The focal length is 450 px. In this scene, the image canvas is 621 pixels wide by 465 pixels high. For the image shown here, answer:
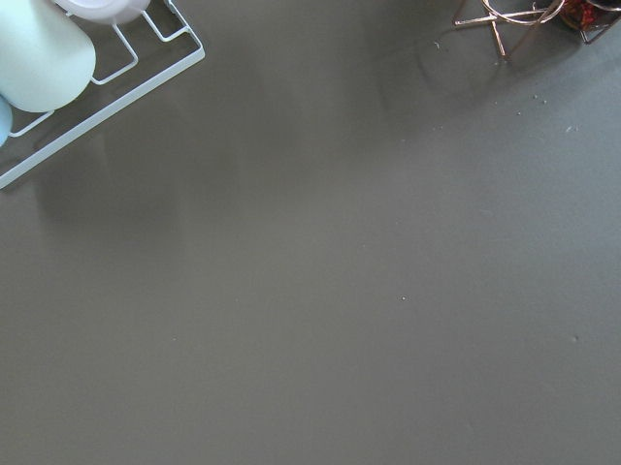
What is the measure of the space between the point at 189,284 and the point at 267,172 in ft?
0.392

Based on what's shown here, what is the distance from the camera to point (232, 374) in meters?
0.378

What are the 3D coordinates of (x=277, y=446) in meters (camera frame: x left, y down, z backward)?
(0.028, 0.173, -0.370)

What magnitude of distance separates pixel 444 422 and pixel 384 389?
2.22 inches

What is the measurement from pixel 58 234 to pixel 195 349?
155 mm

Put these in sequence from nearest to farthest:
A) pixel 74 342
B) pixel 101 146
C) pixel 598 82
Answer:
1. pixel 74 342
2. pixel 101 146
3. pixel 598 82

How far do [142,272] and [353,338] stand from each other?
0.190 metres

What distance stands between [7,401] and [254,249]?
0.775ft

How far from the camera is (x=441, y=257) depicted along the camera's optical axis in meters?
0.399

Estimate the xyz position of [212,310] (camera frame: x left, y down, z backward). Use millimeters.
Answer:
(84, 64, -385)

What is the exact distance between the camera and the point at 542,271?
40.1 centimetres

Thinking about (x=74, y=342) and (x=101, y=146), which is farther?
(x=101, y=146)

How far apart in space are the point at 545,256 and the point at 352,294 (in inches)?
6.99

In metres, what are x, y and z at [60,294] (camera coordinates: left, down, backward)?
(0.212, 0.050, -0.382)

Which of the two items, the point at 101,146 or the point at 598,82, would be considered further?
the point at 598,82

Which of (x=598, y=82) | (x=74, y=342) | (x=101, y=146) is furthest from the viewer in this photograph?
(x=598, y=82)

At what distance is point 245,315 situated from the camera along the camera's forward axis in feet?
1.266

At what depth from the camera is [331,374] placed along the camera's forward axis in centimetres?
38.0

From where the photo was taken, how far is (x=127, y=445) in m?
0.366

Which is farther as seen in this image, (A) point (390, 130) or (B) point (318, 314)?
(A) point (390, 130)

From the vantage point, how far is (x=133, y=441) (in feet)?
1.202

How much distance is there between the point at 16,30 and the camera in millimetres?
284

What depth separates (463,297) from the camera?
0.393 meters
